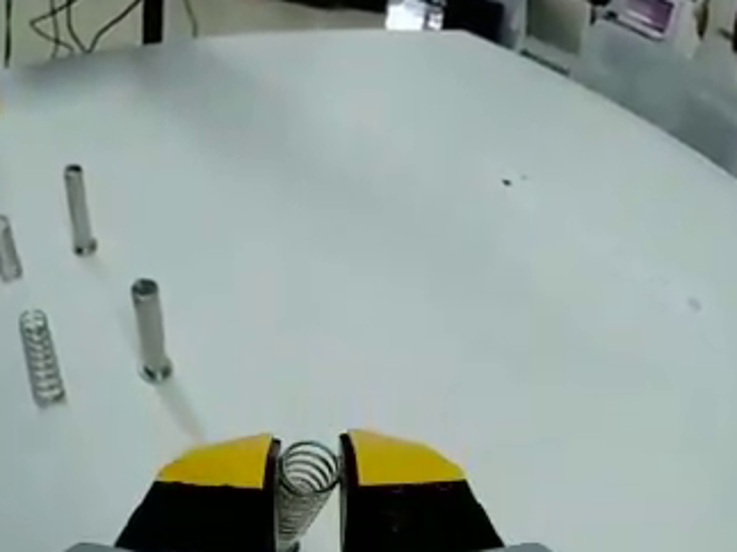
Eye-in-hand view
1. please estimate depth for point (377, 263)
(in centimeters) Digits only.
31.9
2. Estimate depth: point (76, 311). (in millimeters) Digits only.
227
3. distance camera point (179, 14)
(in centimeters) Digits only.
335.8
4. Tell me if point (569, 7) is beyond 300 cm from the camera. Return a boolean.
false
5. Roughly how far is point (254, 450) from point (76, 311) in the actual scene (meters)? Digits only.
0.188
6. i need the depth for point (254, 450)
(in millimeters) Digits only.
96
